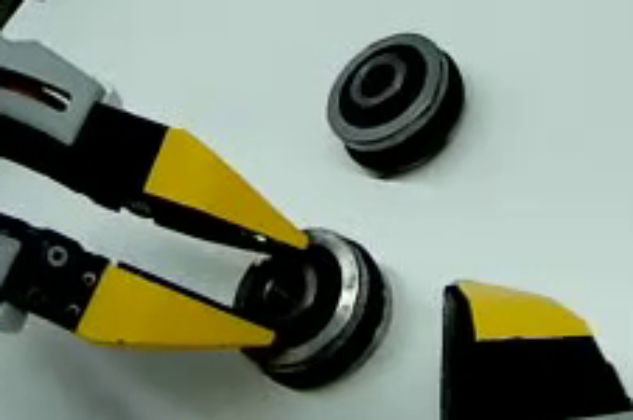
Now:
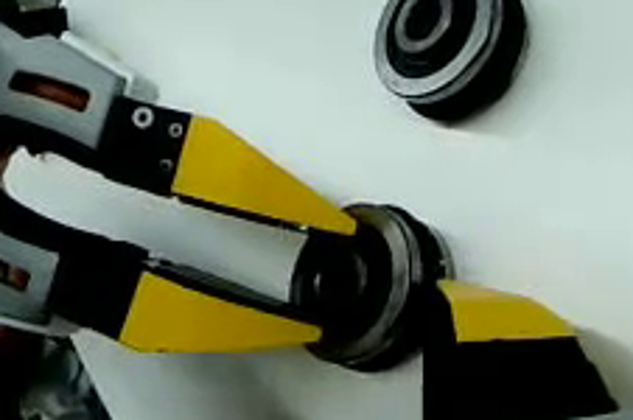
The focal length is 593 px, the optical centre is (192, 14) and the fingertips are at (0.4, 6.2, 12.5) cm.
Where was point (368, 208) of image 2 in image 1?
[319, 231]
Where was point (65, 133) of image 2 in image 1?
[40, 128]
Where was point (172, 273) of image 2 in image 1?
[134, 269]
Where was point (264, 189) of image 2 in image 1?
[231, 198]
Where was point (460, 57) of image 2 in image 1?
[405, 115]
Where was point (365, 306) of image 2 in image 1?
[310, 318]
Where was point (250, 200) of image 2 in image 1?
[217, 206]
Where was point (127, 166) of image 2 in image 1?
[98, 166]
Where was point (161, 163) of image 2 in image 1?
[134, 165]
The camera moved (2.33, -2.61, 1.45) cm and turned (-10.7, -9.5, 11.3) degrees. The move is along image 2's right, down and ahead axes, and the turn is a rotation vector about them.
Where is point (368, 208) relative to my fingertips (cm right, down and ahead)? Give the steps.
Match in image 1: (319, 231)
Lens distortion: significant, but it mostly cancels in the depth
With the camera's turn undone = (319, 231) rotated by (10.7, 9.5, -11.3) degrees = (448, 82)
Shift in y = 82 - 208 = -126 px
Pixels from centre = 82 - 14 = 68 px
Depth = (focal length * move down - pixels from centre * move ahead) / shift = (593 * (-2.61) - 68 * 1.45) / (-126) = (-1547.73 - 98.6) / (-126) = -1646.33 / (-126) = 13.1 cm
Right of the camera ~ 4.2 cm
Down from the camera ~ 4.6 cm
Offset = (right, down, depth) - fingertips = (4.2, 4.6, 13.1) - (0.4, 6.2, 12.5) = (3.8, -1.6, 0.6) cm
If I closed now, would that point be between the fingertips? maybe
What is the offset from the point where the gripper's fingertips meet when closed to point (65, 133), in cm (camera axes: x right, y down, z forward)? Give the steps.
Match in image 1: (40, 128)
Lens distortion: small
With the camera's turn undone = (40, 128) rotated by (10.7, 9.5, -11.3) degrees = (156, 32)
Shift in y = 32 - 133 = -101 px
Pixels from centre = 32 - 14 = 18 px
Depth = (focal length * move down - pixels from centre * move ahead) / shift = (593 * (-2.61) - 18 * 1.45) / (-101) = (-1547.73 - 26.1) / (-101) = -1573.83 / (-101) = 15.6 cm
Right of the camera = (x - centre x) * depth / focal length = (65 - 192) * 15.6 / 593 = -3.3 cm
Down from the camera = (y - centre y) * depth / focal length = (133 - 14) * 15.6 / 593 = 3.1 cm
Offset = (right, down, depth) - fingertips = (-3.3, 3.1, 15.6) - (0.4, 6.2, 12.5) = (-3.7, -3.1, 3.1) cm
If I closed now, would that point be between the fingertips? no
